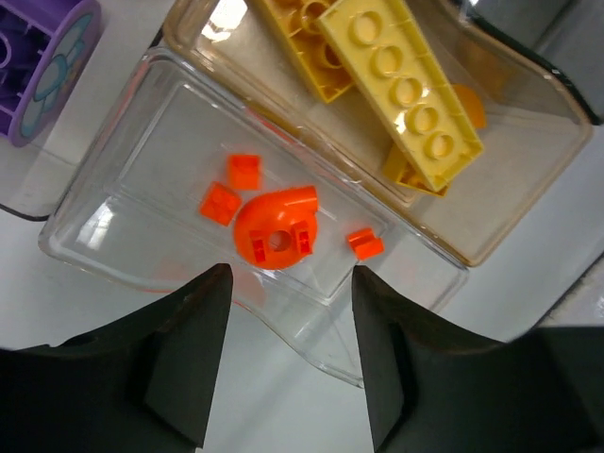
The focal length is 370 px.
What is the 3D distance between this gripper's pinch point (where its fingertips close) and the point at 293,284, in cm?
8.0

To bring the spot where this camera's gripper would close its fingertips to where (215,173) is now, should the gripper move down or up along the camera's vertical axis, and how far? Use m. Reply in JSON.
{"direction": "up", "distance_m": 0.046}

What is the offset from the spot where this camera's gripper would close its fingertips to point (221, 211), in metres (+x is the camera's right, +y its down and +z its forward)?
(-0.036, -0.026, 0.034)

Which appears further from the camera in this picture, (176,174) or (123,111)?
(176,174)

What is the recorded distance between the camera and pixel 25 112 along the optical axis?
0.13m

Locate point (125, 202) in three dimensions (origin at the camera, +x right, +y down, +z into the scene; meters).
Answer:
(-0.090, -0.015, 0.184)

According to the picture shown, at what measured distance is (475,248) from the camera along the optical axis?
0.567ft

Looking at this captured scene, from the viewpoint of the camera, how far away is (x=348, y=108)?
0.19 m

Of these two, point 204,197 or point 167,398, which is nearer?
point 167,398

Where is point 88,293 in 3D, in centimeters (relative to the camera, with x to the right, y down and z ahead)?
(-11.9, 3.4, 20.1)

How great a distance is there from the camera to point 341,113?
0.632 feet

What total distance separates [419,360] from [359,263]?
0.17 m

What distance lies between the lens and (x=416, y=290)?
0.833 feet

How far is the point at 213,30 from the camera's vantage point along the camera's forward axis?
0.539 feet

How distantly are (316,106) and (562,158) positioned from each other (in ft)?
0.38

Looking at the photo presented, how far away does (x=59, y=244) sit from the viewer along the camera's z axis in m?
0.13

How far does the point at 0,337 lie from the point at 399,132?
0.23m

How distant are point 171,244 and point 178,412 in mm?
121

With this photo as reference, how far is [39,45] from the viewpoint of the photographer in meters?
0.12

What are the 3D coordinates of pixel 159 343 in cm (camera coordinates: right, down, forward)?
(-3.2, 2.4, 8.0)

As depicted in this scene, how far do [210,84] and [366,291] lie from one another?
82mm

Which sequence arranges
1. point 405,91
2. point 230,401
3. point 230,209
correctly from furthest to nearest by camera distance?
1. point 230,401
2. point 230,209
3. point 405,91

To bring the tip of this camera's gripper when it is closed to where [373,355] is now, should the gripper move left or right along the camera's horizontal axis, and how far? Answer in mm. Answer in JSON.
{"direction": "right", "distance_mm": 26}

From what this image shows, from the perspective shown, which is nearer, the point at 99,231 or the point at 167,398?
the point at 167,398

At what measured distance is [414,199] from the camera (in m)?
0.22

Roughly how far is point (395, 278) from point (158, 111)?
173 mm

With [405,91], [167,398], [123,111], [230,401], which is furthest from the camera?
[230,401]
